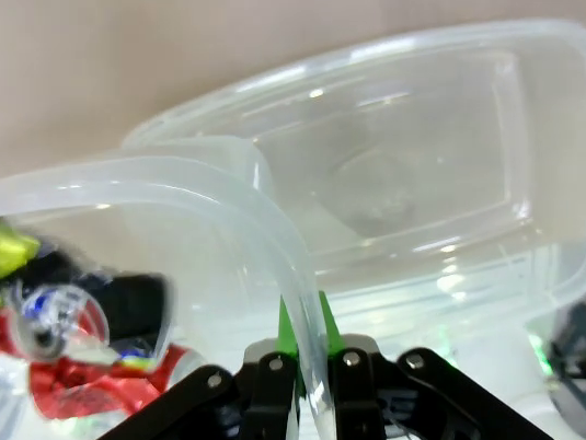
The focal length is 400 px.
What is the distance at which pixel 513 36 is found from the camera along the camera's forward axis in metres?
0.265

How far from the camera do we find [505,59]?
274mm

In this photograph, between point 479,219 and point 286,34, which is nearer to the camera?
point 286,34

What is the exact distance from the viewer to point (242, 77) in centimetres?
29.2

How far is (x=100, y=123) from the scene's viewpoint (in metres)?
0.309

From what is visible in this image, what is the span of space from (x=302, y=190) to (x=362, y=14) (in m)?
0.150

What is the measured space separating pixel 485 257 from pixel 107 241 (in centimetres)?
35.2

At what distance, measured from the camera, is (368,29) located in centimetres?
27.3

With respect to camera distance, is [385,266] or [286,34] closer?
[286,34]

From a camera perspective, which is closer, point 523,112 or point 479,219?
point 523,112

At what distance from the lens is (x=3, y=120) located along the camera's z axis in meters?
0.308

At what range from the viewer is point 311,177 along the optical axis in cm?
32.3

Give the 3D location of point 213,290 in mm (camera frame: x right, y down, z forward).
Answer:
(-72, 63, 350)

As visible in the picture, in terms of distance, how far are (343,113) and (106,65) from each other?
0.199 meters

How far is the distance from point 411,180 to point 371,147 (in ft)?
0.146

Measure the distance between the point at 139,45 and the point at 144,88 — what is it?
0.036m

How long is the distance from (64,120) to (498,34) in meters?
0.377

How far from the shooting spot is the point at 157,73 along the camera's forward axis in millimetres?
292

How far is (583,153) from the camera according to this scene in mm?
300

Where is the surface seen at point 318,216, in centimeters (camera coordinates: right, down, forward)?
(2.1, -0.3, 33.7)

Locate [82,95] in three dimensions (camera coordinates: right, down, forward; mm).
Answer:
(-182, -108, 300)
